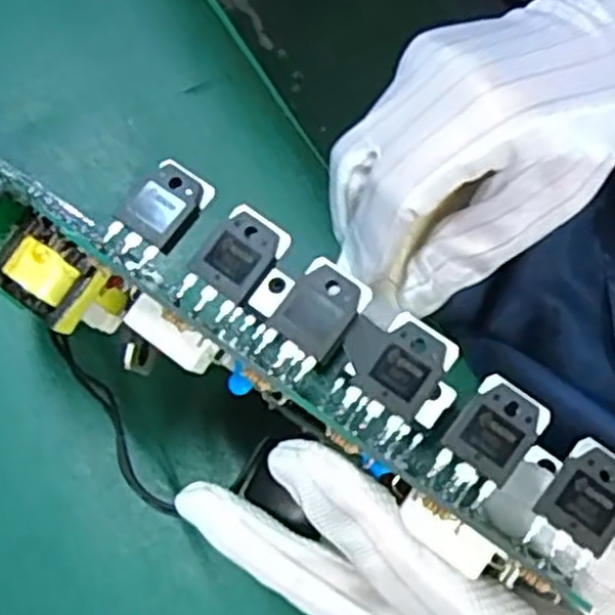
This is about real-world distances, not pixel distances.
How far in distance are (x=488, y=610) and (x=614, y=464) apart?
0.045m

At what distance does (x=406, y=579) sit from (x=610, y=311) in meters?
0.241

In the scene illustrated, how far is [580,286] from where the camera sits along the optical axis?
37.8cm

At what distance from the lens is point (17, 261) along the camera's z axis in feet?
0.647

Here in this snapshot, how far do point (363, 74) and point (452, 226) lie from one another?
903 mm

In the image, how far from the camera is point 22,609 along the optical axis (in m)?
0.268

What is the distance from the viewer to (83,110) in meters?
0.341

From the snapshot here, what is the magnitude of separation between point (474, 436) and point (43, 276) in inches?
4.31

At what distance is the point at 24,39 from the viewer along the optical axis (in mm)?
360

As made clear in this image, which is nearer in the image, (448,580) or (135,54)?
(448,580)

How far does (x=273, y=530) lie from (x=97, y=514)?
101 millimetres

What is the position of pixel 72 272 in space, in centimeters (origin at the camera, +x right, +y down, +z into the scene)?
(-5.8, -0.9, 19.8)

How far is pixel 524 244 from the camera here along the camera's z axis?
281 mm

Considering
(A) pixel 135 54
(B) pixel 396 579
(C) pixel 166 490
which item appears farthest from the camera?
(A) pixel 135 54

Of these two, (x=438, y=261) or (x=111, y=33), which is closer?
(x=438, y=261)

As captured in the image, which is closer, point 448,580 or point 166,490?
point 448,580

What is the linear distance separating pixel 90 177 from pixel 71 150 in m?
0.016

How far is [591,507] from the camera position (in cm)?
15.9

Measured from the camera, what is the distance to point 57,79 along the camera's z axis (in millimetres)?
347

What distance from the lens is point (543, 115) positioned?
250 millimetres

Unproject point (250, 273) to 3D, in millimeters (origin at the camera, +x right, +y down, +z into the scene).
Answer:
(-13, -7, 178)

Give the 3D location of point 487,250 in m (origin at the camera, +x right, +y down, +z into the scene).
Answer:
(0.064, -0.020, 0.278)

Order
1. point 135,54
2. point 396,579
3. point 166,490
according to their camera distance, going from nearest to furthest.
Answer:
point 396,579 → point 166,490 → point 135,54
